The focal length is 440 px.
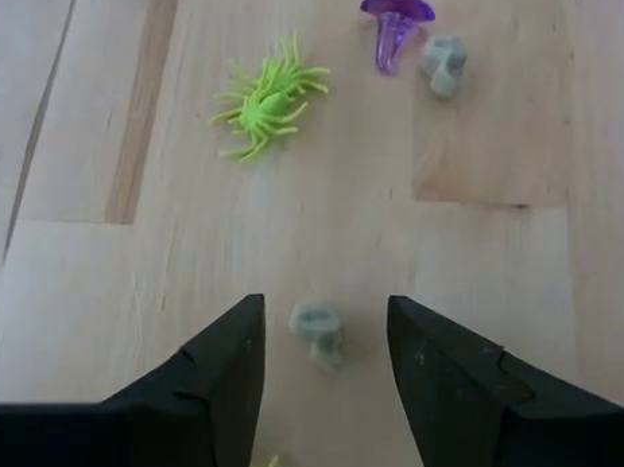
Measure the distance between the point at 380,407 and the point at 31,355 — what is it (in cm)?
10.6

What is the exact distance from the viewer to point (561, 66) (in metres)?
0.140

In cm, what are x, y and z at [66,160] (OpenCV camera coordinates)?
(-8.5, -2.5, 14.7)

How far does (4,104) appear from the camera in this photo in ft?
0.512

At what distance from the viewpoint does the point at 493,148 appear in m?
0.134

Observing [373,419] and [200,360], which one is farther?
[373,419]

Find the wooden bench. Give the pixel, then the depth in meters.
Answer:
[500,248], 0.126 meters

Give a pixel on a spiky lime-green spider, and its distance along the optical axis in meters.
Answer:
[268, 108], 0.138 meters

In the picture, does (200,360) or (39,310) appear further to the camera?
(39,310)

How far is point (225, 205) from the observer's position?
0.449 feet

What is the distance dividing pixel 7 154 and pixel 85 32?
55 millimetres

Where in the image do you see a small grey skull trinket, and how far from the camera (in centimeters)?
(318, 333), 12.3 centimeters

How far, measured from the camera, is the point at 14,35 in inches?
6.48

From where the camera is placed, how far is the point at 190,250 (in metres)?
0.134

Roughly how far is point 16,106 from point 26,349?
0.089 m

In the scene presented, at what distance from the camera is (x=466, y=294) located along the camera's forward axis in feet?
0.404

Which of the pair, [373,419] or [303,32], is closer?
[373,419]

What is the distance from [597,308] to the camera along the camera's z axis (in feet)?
0.392

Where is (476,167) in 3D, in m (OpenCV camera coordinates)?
(0.049, -0.020, 0.133)

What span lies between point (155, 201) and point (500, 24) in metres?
0.127
